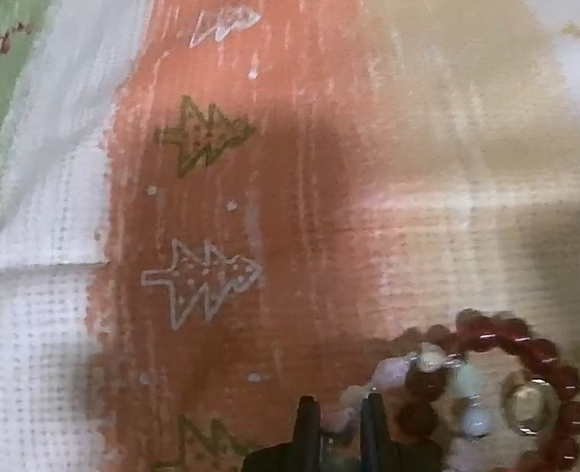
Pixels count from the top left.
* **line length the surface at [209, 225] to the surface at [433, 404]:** 11 centimeters.
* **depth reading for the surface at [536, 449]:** 14 centimeters.
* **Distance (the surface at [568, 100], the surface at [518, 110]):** 3 centimeters.
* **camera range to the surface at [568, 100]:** 20 centimeters.
